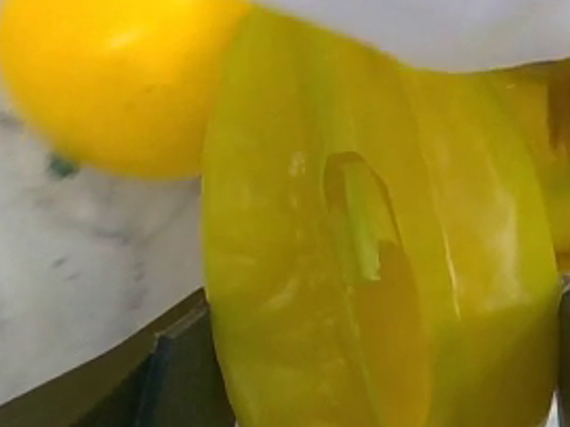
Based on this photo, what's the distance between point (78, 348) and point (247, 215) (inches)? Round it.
4 inches.

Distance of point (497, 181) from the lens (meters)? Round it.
0.12 meters.

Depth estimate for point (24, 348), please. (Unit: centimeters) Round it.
20 centimeters.

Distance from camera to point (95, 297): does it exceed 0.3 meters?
No.

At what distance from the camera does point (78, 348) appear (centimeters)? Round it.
20 centimeters.

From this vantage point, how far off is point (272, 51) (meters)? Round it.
0.13 meters.

